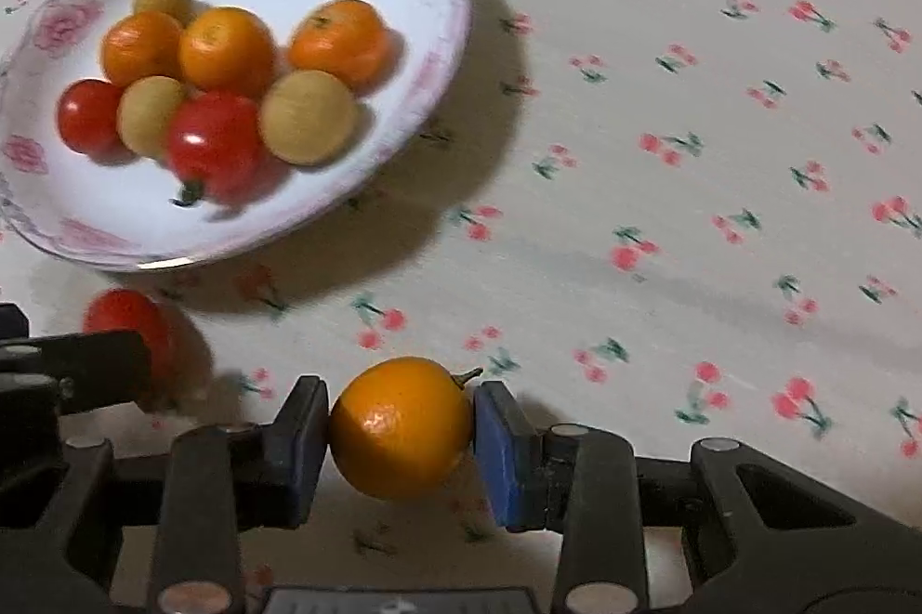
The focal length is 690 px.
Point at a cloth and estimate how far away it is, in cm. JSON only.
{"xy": [733, 174], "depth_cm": 19.9}
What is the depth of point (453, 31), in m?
0.20
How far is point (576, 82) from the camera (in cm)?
22.7
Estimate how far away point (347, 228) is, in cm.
21.6
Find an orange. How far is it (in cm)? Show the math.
Location: (402, 422)
Edges: (400, 358), (400, 499)
Span in the image = 499 − 358 = 141 px
True span ≈ 2.9 cm
Distance = focal length × true span / span in the image = 690 × 2.9 / 141 = 14.2 cm
